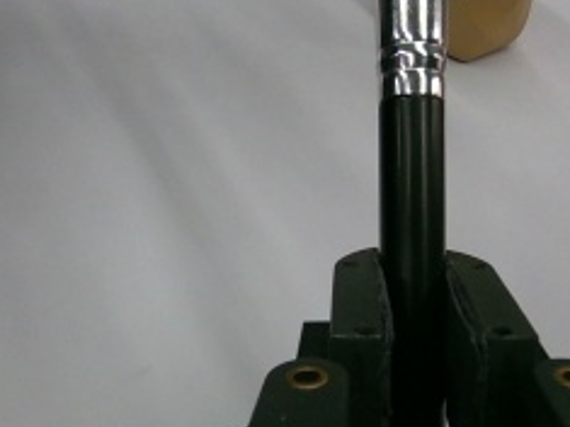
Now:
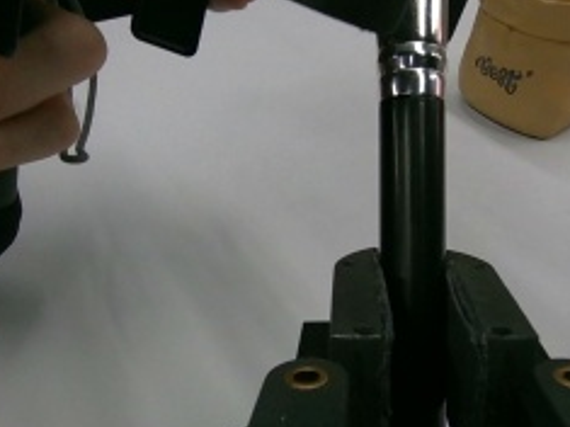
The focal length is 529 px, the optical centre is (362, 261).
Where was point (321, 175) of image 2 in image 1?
[238, 62]
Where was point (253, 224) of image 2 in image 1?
[160, 99]
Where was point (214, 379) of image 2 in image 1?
[101, 241]
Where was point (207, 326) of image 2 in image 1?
[99, 191]
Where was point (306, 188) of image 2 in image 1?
[221, 71]
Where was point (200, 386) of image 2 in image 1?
[85, 246]
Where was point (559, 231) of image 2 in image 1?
[458, 149]
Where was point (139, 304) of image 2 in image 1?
[29, 161]
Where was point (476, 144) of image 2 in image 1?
hidden
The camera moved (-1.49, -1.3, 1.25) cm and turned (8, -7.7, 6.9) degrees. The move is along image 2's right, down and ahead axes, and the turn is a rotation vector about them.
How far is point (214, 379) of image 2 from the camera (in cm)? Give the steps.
In image 1: (101, 241)
Lens distortion: small
With the camera's turn undone = (101, 241) rotated by (-8, 7.7, -6.9) degrees = (186, 340)
Parallax in y = 340 - 379 = -39 px
Pixels from centre = 340 - 261 = 79 px
Depth = (focal length * move down - pixels from centre * move ahead) / parallax = (529 * (-1.3) - 79 * 1.25) / (-39) = (-687.7 - 98.75) / (-39) = -786.45 / (-39) = 20.2 cm
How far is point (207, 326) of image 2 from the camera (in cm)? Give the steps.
In image 1: (99, 191)
Lens distortion: small
With the camera's turn undone = (99, 191) rotated by (-8, 7.7, -6.9) degrees = (182, 293)
Parallax in y = 293 - 326 = -33 px
Pixels from centre = 293 - 261 = 32 px
Depth = (focal length * move down - pixels from centre * move ahead) / parallax = (529 * (-1.3) - 32 * 1.25) / (-33) = (-687.7 - 40) / (-33) = -727.7 / (-33) = 22.1 cm
